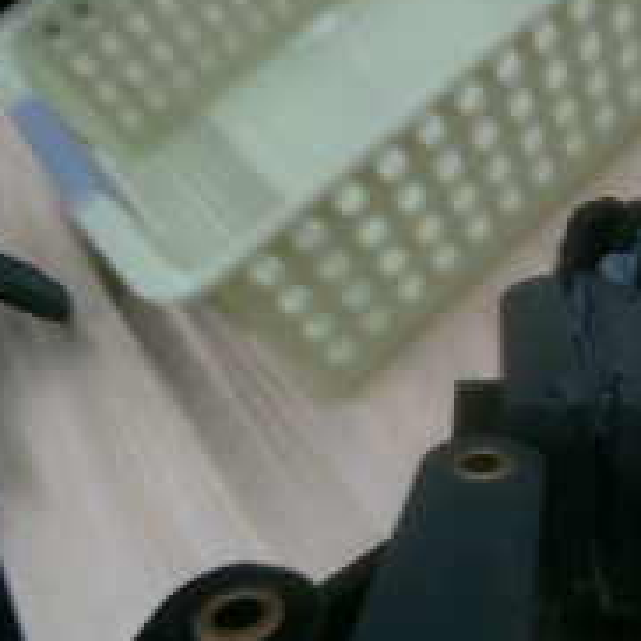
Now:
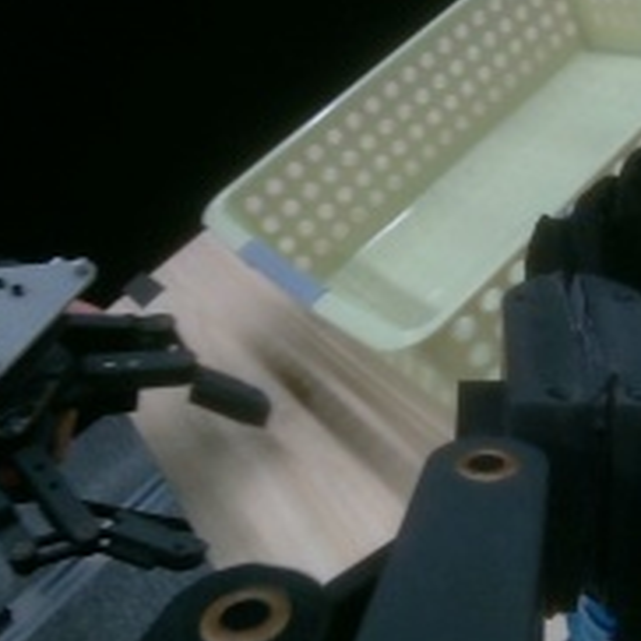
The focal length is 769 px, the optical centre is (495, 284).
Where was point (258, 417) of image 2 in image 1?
[58, 314]
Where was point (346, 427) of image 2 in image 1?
[160, 340]
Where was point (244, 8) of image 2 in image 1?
out of view
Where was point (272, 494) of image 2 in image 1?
[60, 412]
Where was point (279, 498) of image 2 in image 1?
[67, 418]
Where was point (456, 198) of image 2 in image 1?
[333, 51]
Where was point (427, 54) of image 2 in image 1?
out of view
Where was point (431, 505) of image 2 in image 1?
on the gripper
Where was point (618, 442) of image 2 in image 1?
on the gripper
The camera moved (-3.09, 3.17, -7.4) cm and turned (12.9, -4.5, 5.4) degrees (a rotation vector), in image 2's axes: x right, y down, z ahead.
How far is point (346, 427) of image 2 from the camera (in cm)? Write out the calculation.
Same point in image 1: (160, 340)
Lens distortion: small
With the camera's turn undone = (160, 340) rotated by (-12.9, 4.5, -5.4) degrees = (231, 545)
Shift in y = 545 − 427 = 118 px
Pixels from centre = 545 − 284 = 261 px
Depth = (focal length × move down − pixels from centre × move ahead) ÷ shift = (769 × 3.17 − 261 × (-7.4)) ÷ 118 = (2437.73 − (-1931.4)) ÷ 118 = 4369.13 ÷ 118 = 37.0 cm
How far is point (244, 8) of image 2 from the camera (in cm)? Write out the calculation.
Same point in image 1: out of view, so can't triangulate
Depth ≈ 107.4 cm
